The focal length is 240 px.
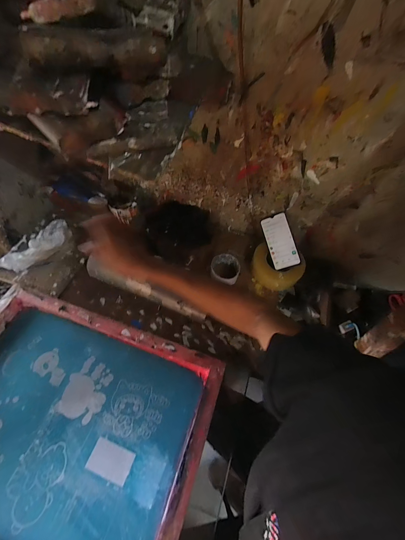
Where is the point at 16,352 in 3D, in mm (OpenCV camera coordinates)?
(-424, 187, 541)

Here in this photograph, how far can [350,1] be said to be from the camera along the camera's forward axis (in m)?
0.333

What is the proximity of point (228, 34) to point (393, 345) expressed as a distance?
0.655m

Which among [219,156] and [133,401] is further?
[219,156]

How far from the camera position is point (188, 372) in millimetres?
516

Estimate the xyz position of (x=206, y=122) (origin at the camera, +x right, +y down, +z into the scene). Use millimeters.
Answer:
(9, -329, 529)

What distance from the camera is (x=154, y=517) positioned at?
39.9 centimetres

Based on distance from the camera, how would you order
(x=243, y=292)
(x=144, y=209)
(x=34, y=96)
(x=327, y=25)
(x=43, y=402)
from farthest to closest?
1. (x=144, y=209)
2. (x=243, y=292)
3. (x=43, y=402)
4. (x=327, y=25)
5. (x=34, y=96)

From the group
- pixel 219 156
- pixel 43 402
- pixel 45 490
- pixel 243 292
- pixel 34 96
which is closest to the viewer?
pixel 34 96

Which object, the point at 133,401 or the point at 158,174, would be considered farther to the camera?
the point at 133,401

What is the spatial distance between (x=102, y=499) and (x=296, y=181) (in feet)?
2.453

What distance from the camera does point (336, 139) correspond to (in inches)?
18.61

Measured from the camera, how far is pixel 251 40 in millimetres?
398

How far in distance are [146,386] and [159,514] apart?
0.200 m

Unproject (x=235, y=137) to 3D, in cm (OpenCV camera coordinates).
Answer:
(7.4, -30.1, 53.6)

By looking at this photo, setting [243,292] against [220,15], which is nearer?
[220,15]

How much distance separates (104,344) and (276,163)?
58.1 centimetres

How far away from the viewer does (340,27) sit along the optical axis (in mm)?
354

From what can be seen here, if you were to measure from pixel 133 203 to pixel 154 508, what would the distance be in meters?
0.678

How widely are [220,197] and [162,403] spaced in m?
0.542

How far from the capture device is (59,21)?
284mm

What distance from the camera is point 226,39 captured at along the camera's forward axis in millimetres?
407

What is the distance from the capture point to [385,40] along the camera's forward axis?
1.150 ft
